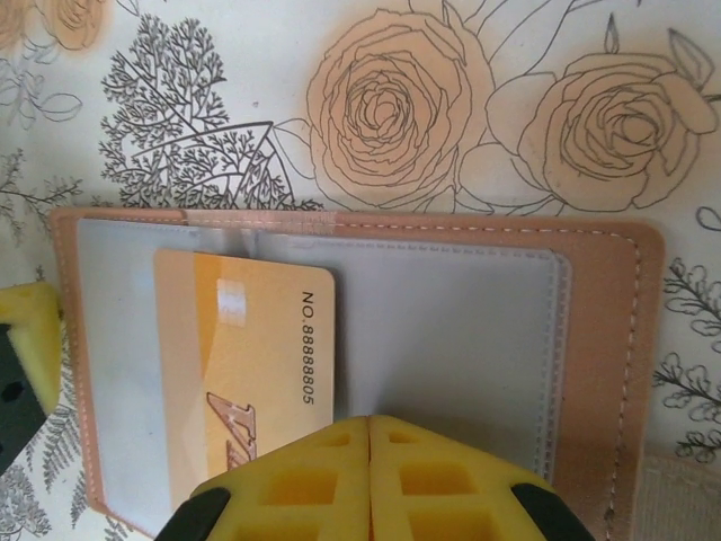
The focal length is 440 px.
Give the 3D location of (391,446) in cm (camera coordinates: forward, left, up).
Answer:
(7.5, -0.5, -3.0)

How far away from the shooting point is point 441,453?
72mm

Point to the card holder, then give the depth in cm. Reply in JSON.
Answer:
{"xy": [596, 338], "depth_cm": 7.8}

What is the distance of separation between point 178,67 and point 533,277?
10.1 centimetres

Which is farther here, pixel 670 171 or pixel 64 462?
pixel 64 462

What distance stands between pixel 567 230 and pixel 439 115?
1.26 inches

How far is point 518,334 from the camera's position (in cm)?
8.4

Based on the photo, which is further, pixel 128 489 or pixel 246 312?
pixel 128 489

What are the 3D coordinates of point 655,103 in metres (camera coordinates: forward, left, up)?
(0.070, -0.047, 0.027)

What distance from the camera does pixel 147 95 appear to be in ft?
0.389

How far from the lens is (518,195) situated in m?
0.081

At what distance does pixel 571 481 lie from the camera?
0.084m

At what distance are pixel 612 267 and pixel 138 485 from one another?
155mm

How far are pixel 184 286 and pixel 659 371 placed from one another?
0.361 ft

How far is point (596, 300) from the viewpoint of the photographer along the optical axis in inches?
3.04

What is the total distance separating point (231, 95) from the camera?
10.6 cm

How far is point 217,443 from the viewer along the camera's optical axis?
0.403 ft

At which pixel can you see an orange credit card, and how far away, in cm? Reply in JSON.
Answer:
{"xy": [242, 361], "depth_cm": 11.3}

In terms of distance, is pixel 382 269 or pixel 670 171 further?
pixel 382 269
